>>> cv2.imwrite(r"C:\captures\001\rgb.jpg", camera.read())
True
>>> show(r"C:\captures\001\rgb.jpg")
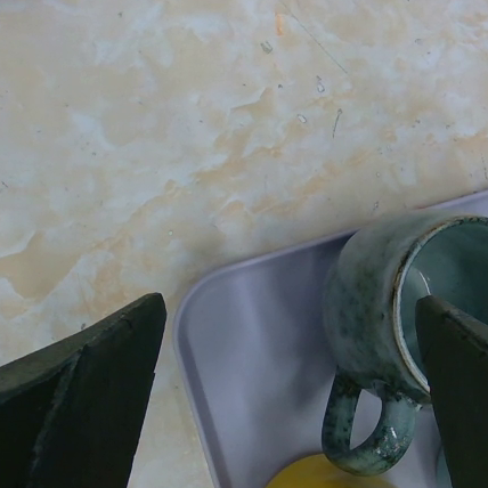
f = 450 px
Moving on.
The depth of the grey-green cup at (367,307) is 181 mm.
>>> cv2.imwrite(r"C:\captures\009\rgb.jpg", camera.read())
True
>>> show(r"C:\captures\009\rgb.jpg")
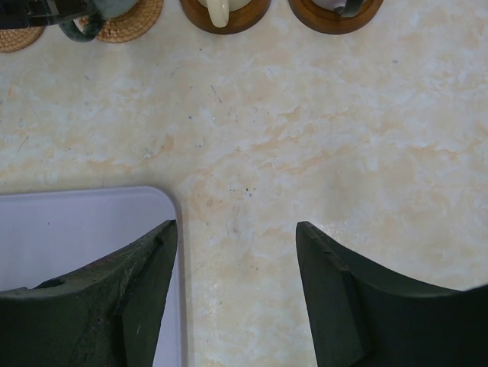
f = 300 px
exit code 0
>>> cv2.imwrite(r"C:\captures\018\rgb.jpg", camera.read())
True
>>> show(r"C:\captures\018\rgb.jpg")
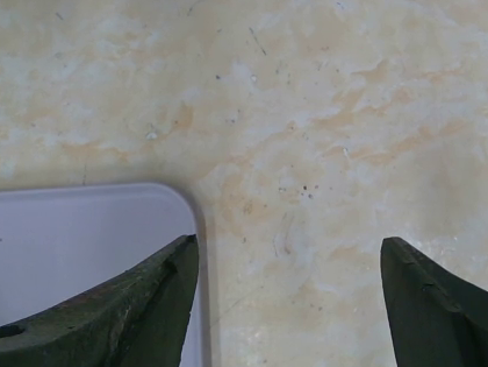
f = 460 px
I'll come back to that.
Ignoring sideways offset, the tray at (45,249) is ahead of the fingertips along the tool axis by 88 mm.
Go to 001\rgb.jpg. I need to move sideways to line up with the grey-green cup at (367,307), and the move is 31 mm right.
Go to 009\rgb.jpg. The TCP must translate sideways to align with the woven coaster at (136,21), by 121 mm left.
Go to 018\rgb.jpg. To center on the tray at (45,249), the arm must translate left.
